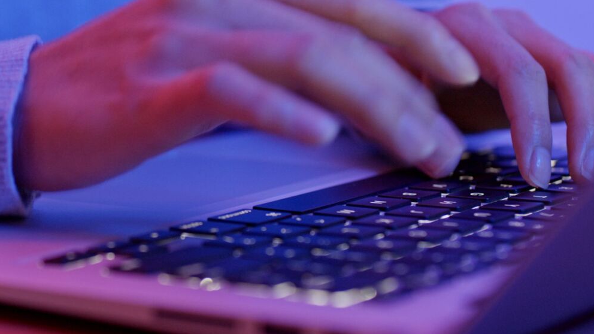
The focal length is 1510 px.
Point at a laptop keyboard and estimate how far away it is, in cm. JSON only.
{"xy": [352, 234], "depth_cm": 46.9}
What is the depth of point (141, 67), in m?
0.549
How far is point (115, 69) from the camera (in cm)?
55.8
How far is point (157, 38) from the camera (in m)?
0.548
